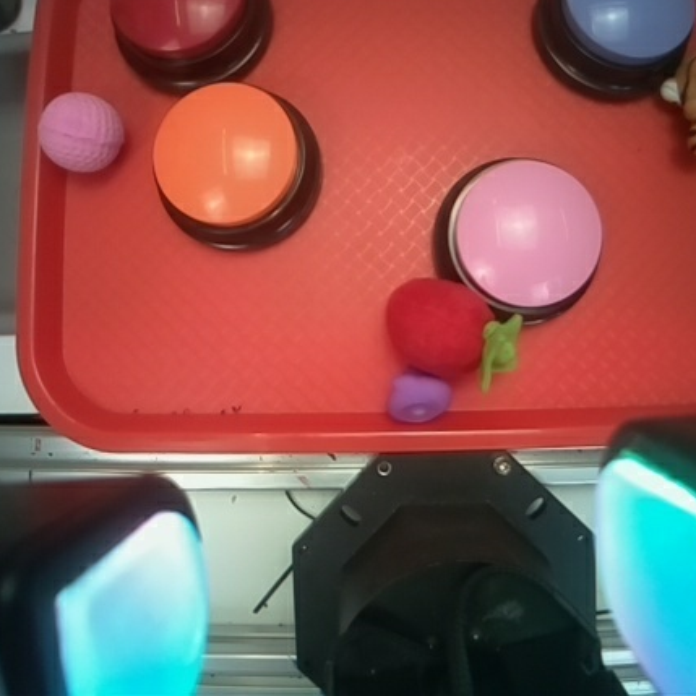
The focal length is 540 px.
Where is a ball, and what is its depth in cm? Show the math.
Pixel: (78, 128)
Edge pixels: (39, 132), (122, 132)
Size in pixels = 122 - 39 = 83 px
Real size ~ 3.9 cm
Distance = focal length * real size / size in pixels = 540 * 3.9 / 83 = 25.4 cm
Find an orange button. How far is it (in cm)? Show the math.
Pixel: (226, 145)
Edge pixels: (153, 154), (297, 154)
Size in pixels = 297 - 153 = 144 px
Real size ~ 6.9 cm
Distance = focal length * real size / size in pixels = 540 * 6.9 / 144 = 25.9 cm
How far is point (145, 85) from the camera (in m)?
0.28
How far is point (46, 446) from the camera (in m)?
0.27
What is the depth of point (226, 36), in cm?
26.4
